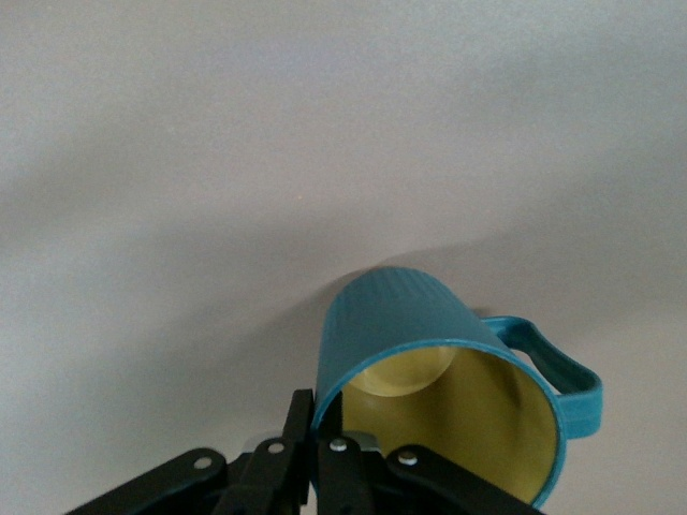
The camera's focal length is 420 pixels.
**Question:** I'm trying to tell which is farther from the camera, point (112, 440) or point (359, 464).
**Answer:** point (112, 440)

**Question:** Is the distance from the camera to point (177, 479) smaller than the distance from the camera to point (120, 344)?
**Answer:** Yep

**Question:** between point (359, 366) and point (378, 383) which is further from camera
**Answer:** point (378, 383)

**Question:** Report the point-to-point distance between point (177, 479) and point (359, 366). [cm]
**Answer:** 5.7

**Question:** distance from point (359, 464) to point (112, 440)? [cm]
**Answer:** 25.8

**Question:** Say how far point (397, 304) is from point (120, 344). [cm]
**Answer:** 19.3

